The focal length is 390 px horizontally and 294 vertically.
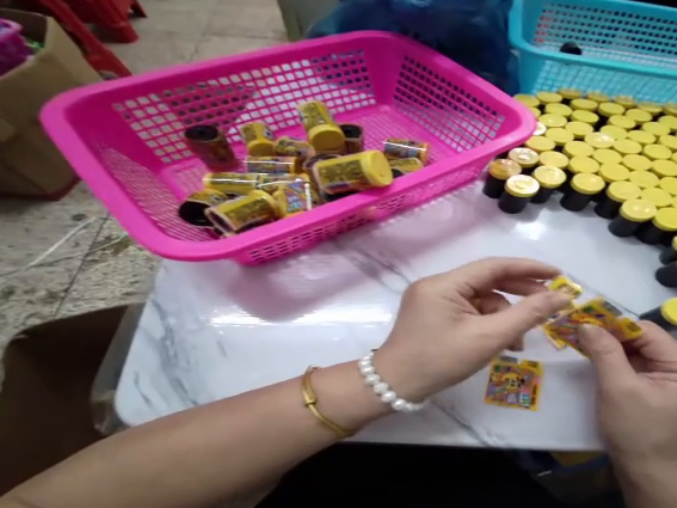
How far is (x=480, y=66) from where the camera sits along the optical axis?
0.471 m

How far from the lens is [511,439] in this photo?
0.813 feet

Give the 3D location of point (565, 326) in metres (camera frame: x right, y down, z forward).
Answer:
(0.152, 0.064, 0.228)

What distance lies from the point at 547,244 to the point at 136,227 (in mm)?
333

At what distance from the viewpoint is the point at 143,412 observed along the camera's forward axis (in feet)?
1.043

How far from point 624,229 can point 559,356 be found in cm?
19.8

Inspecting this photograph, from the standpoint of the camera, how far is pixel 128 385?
1.096 ft

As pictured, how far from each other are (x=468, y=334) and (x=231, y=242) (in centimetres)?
17.3

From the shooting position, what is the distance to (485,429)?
255 mm

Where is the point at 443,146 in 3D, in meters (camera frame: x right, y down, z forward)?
(0.123, -0.165, 0.448)

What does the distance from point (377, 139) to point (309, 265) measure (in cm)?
22.4

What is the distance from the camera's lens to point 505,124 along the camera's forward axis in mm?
357

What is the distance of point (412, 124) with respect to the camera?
471 mm

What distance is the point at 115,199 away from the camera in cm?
31.8

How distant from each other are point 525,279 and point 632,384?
10.4 centimetres

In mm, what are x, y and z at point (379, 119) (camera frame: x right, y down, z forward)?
(53, -212, 488)

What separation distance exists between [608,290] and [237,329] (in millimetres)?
331

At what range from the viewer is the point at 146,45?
1.945 m
